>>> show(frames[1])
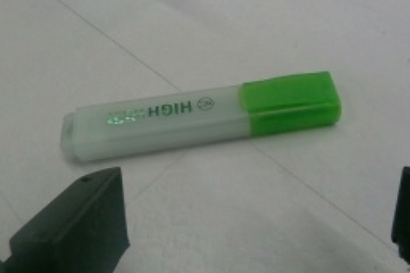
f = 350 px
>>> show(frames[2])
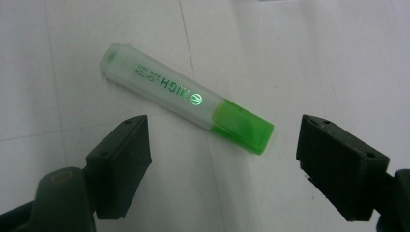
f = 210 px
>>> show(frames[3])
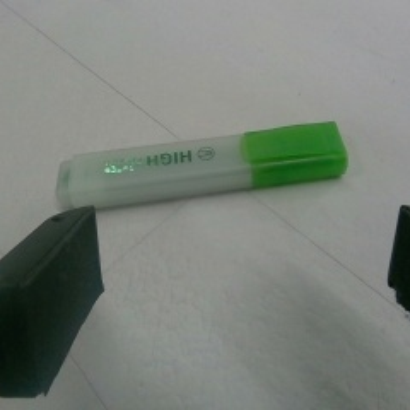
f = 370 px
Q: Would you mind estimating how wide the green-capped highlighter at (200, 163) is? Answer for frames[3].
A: 2.3 cm.
